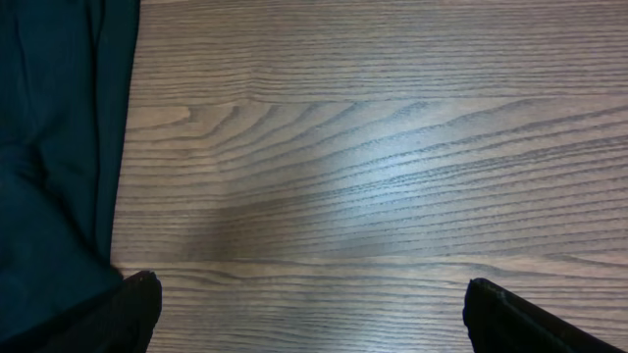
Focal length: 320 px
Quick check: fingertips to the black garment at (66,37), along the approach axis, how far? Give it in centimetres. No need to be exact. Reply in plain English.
The black garment at (66,37) lies ahead of the gripper tips, along the gripper axis, by 20 centimetres.
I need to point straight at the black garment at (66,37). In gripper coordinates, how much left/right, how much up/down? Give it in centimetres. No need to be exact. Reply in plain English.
In the gripper's own frame, pointing the fingers straight at the black garment at (66,37) calls for a shift of 19 centimetres to the left and 6 centimetres up.
